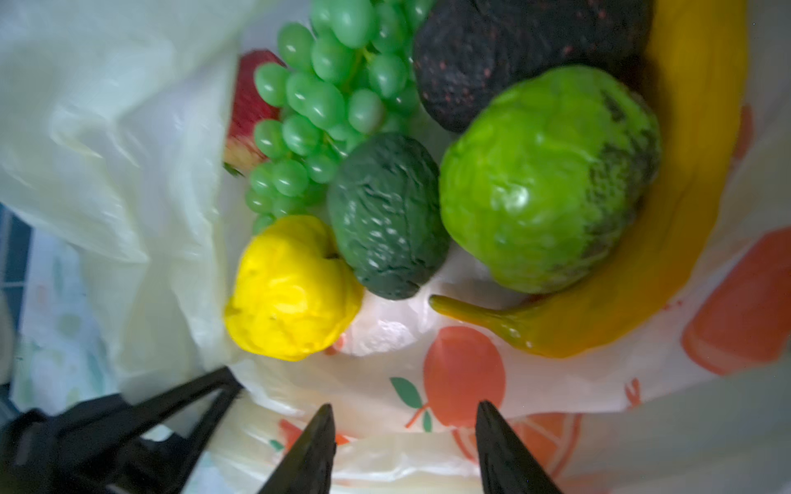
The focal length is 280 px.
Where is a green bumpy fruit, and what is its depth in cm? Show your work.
Pixel: (550, 167)
Endpoints: (484, 110), (619, 237)
Size in pixels = √((619 - 484)² + (237 - 110)²) = 185 px
True size ≈ 5.3 cm
Depth = focal length · true size / size in pixels = 280 · 5.3 / 185 = 8.0 cm
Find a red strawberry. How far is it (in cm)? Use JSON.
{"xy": [243, 157], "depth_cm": 16.5}
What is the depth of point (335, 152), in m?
0.155
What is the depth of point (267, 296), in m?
0.124
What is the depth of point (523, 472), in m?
0.064
